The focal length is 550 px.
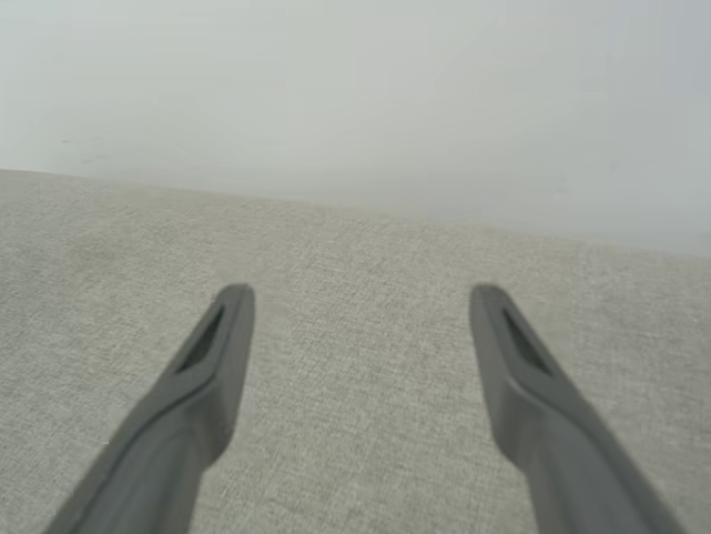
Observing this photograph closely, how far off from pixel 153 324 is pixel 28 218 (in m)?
0.203

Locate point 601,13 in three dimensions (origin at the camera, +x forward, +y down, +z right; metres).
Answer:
(0.397, -0.187, 0.181)

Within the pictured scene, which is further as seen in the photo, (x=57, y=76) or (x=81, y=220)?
(x=57, y=76)

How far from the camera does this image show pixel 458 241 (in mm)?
321

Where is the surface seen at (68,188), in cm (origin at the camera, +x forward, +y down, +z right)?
(45.4, -6.7, -24.3)

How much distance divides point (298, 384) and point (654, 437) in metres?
0.136

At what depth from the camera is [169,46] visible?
1.874 feet

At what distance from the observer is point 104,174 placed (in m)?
0.742

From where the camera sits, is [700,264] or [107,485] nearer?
[107,485]

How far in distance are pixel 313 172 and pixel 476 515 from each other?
18.22 inches

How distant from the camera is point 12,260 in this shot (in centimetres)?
33.6

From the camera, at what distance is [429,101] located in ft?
1.606

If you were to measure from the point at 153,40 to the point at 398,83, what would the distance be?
11.03 inches

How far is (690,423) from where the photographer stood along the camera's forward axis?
19.5cm

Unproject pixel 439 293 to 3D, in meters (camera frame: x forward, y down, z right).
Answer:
(0.273, 0.013, 0.042)

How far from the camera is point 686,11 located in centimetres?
37.5

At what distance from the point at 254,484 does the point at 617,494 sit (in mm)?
150

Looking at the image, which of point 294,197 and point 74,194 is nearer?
point 74,194

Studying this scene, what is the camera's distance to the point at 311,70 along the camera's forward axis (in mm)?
520

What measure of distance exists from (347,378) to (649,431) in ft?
0.378

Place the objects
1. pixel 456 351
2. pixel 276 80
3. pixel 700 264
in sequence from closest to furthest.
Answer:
pixel 456 351
pixel 700 264
pixel 276 80

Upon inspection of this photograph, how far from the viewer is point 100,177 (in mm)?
747

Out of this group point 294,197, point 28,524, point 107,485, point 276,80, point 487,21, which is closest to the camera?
point 107,485
